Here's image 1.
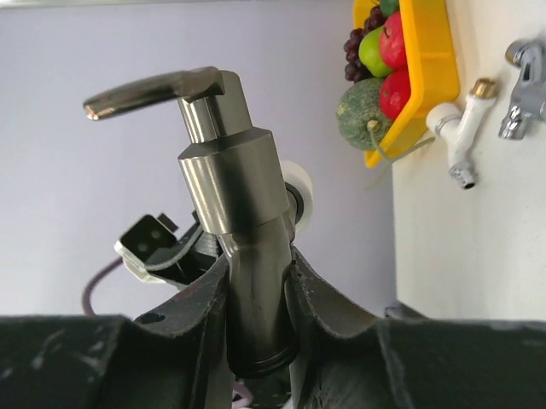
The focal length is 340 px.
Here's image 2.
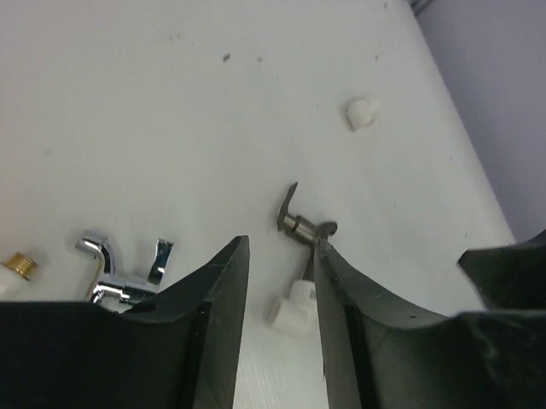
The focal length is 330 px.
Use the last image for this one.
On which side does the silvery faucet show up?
Left
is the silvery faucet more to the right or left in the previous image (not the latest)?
Right
